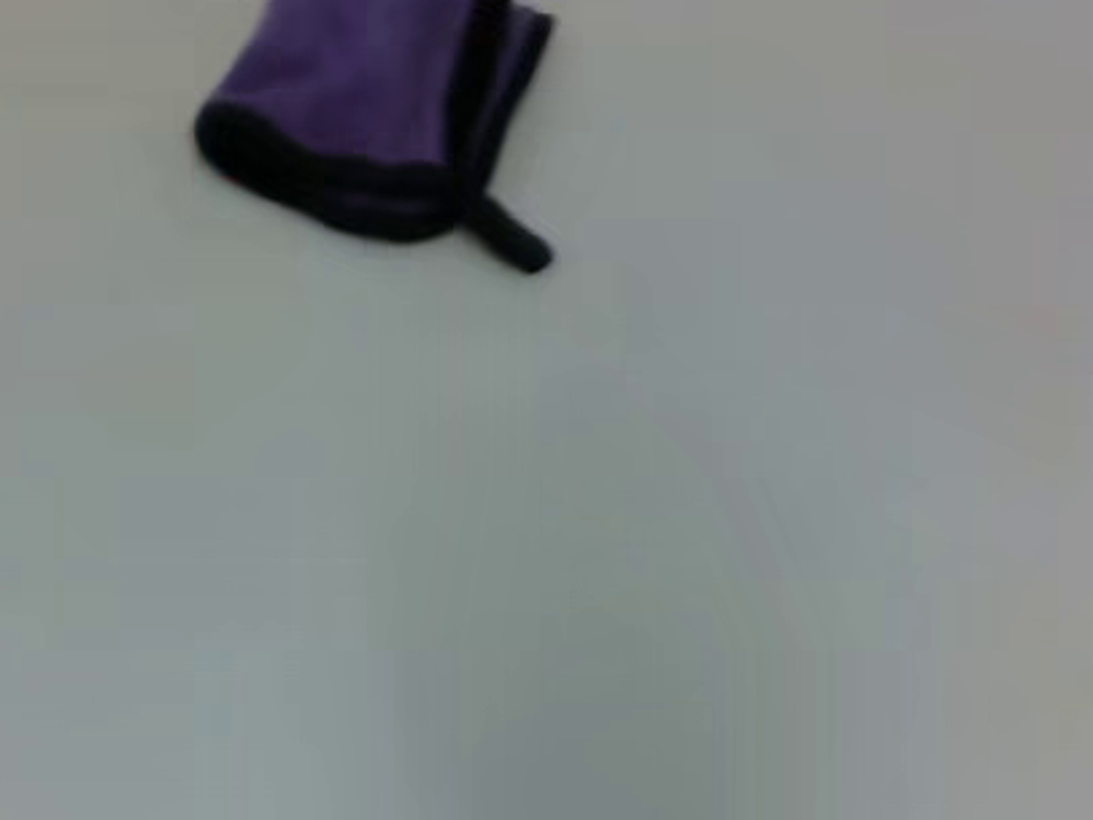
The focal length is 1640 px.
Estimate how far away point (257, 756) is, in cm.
49.0
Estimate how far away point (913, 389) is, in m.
0.546
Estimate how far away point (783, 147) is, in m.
0.586
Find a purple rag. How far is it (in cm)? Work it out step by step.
Pixel: (362, 98)
Edge pixels: (198, 117), (514, 117)
Size in pixels = 514 - 198 = 316 px
Actual size ≈ 11.0 cm
Depth = focal length × actual size / size in pixels = 1640 × 11.0 / 316 = 57.1 cm
